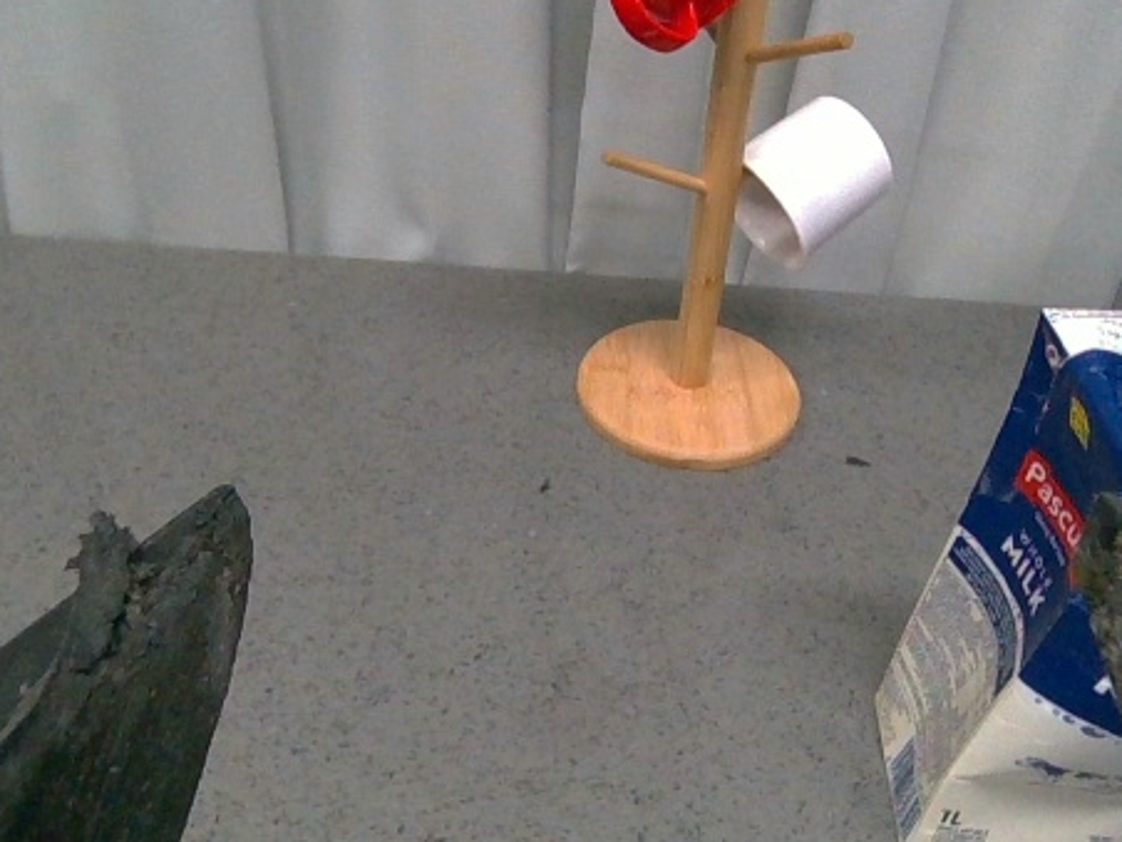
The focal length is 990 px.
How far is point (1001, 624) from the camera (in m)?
0.33
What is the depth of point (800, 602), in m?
0.47
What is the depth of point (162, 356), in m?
0.60
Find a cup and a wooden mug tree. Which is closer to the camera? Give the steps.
Cup: pixel (817, 167), depth ≈ 50.2 cm
Wooden mug tree: pixel (683, 391), depth ≈ 57.8 cm
Depths: 50.2 < 57.8
Answer: cup
